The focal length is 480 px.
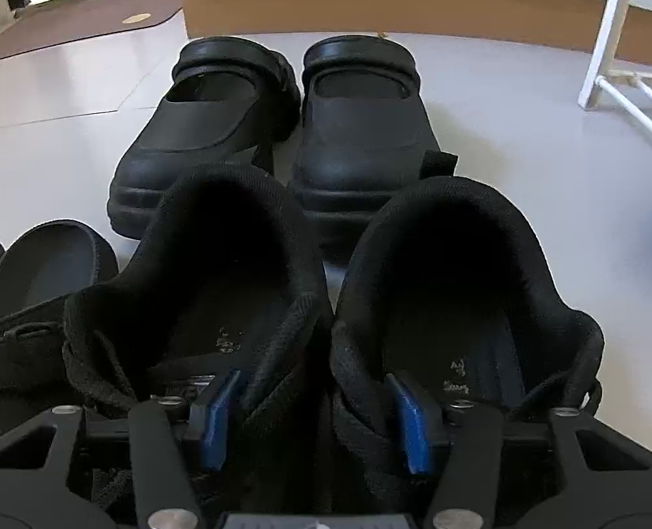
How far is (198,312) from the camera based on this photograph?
8.33 inches

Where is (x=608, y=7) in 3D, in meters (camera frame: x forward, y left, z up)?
(0.385, -0.292, 0.265)

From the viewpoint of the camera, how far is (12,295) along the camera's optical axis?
0.883ft

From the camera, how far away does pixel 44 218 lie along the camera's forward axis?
1.214ft

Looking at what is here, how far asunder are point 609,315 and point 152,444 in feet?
0.95

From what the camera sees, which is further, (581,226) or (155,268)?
(581,226)

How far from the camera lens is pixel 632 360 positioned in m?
0.25

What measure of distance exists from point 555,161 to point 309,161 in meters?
0.24

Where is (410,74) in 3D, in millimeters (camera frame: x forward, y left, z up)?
(335, -63, 140)

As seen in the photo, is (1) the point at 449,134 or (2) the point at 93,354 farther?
(1) the point at 449,134

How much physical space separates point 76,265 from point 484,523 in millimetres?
296

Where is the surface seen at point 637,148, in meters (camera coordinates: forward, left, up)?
(0.409, -0.316, 0.118)

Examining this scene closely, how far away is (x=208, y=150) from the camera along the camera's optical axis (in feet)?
0.95

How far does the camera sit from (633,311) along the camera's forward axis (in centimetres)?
27.5

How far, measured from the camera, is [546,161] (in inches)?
15.40

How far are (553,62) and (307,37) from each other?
0.33 meters

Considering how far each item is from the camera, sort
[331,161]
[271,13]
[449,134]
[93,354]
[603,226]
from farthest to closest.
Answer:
[271,13], [449,134], [603,226], [331,161], [93,354]

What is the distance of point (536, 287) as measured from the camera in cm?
16.6

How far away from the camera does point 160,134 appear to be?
29.5 centimetres

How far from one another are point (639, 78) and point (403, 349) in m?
0.48

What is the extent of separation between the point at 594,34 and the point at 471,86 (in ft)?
0.91

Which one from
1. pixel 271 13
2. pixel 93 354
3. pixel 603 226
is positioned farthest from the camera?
pixel 271 13
